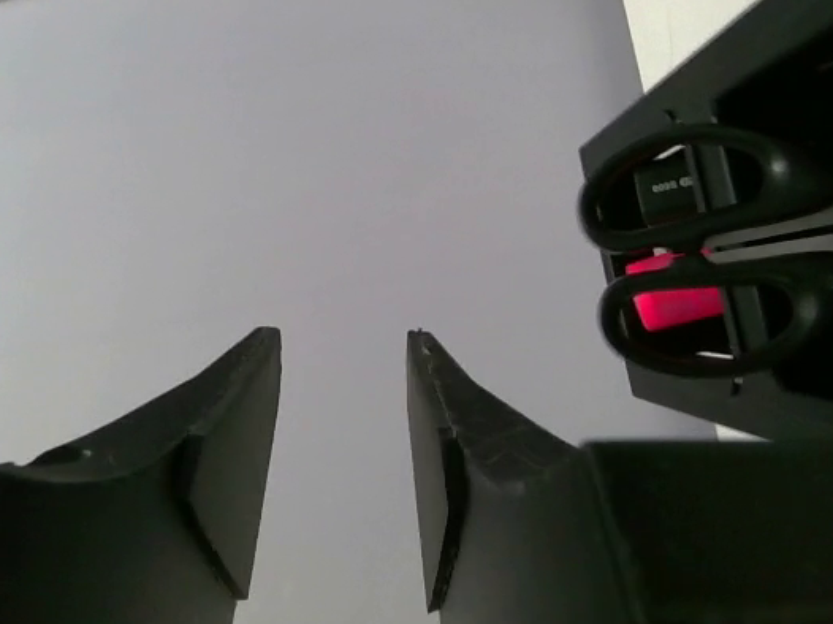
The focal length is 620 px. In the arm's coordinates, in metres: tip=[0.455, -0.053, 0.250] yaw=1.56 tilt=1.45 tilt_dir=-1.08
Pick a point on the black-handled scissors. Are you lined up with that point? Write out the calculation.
Black-handled scissors: pixel (803, 195)
Where the gripper would land if lowered vertically: (795, 277)
Error right in the picture ~ -0.018 m
Error up in the picture ~ 0.009 m
Picture right, in the arm's axes = (cos(yaw), sin(yaw)) = (cos(1.56), sin(1.56)) = (0.011, 1.000)
Picture up, in the arm's axes = (-sin(yaw), cos(yaw)) = (-1.000, 0.011)
Move = error right * picture right + error up * picture up = -0.018 * (0.011, 1.000) + 0.009 * (-1.000, 0.011) = (-0.009, -0.018) m
Target = tip + move = (0.455, -0.053) + (-0.009, -0.018) = (0.446, -0.071) m
Length of the move = sqrt((-0.009)**2 + (-0.018)**2) = 0.02012 m
Lined up (within 0.02 m)? 0.02012 >= 0.02, so no
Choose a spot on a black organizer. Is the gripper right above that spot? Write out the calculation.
Black organizer: pixel (792, 75)
Where the gripper would land if lowered vertically: (795, 277)
Error right in the picture ~ -0.044 m
Error up in the picture ~ 0.021 m
Picture right, in the arm's axes = (cos(yaw), sin(yaw)) = (cos(1.56), sin(1.56)) = (0.011, 1.000)
Picture up, in the arm's axes = (-sin(yaw), cos(yaw)) = (-1.000, 0.011)
Move = error right * picture right + error up * picture up = -0.044 * (0.011, 1.000) + 0.021 * (-1.000, 0.011) = (-0.021, -0.044) m
Target = tip + move = (0.455, -0.053) + (-0.021, -0.044) = (0.434, -0.097) m
Length of the move = sqrt((-0.021)**2 + (-0.044)**2) = 0.049 m
Lined up (within 0.02 m)? 0.049 >= 0.02, so no
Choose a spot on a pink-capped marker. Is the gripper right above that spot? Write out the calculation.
Pink-capped marker: pixel (662, 309)
Where the gripper would land if lowered vertically: (795, 277)
Error right in the picture ~ -0.002 m
Error up in the picture ~ -0.074 m
Picture right, in the arm's axes = (cos(yaw), sin(yaw)) = (cos(1.56), sin(1.56)) = (0.011, 1.000)
Picture up, in the arm's axes = (-sin(yaw), cos(yaw)) = (-1.000, 0.011)
Move = error right * picture right + error up * picture up = -0.002 * (0.011, 1.000) + (-0.074) * (-1.000, 0.011) = (0.074, -0.003) m
Target = tip + move = (0.455, -0.053) + (0.074, -0.003) = (0.529, -0.056) m
Length of the move = sqrt(0.074**2 + (-0.003)**2) = 0.074 m
Lined up (within 0.02 m)? 0.074 >= 0.02, so no
